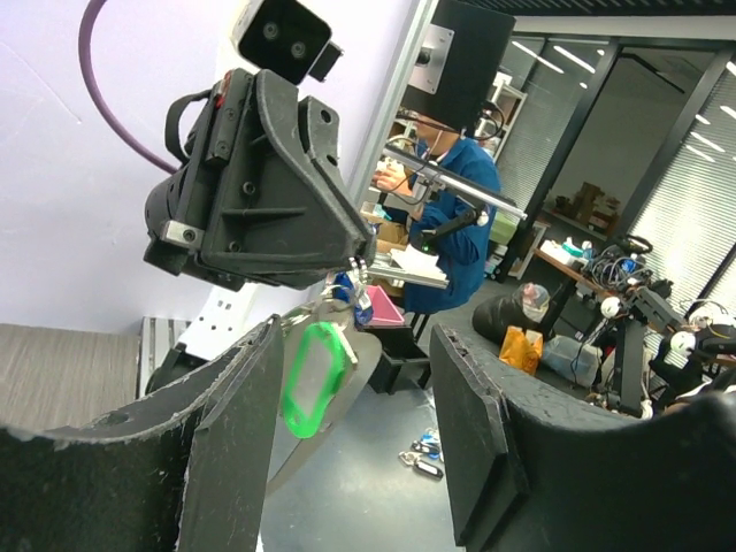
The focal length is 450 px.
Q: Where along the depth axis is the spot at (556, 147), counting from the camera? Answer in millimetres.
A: Somewhere near 4568 mm.
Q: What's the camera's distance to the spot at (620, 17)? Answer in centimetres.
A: That's 410.5 cm.
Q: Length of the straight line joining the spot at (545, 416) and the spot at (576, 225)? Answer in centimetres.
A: Estimated: 501.8 cm.
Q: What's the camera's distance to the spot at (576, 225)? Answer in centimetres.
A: 459.5 cm, roughly.
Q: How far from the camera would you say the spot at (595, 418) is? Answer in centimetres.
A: Around 6.7 cm.
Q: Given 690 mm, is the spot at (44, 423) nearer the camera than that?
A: Yes.
